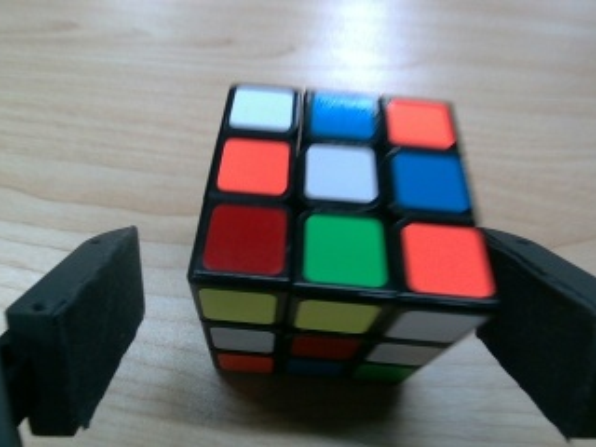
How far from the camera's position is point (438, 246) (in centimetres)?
7.1

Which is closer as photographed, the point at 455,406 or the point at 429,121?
the point at 429,121

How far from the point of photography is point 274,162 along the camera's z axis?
7.7 cm

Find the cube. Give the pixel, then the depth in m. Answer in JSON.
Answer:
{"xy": [341, 231], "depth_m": 0.071}

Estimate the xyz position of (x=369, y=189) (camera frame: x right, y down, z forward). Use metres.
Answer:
(0.013, -0.006, 0.076)

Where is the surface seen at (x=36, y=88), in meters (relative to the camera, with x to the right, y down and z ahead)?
(-0.122, -0.063, 0.178)

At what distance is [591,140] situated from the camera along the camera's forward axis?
18.6 cm

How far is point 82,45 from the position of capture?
0.199 metres

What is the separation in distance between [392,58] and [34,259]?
7.36 inches

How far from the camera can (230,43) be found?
0.209m

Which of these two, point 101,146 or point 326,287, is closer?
point 326,287

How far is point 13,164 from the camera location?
152 millimetres

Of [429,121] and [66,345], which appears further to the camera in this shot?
[429,121]

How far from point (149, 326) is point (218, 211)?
70 mm

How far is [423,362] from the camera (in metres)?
0.088

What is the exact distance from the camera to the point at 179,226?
0.143 meters

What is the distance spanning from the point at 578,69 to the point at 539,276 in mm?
195

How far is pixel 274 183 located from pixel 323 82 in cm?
13.7
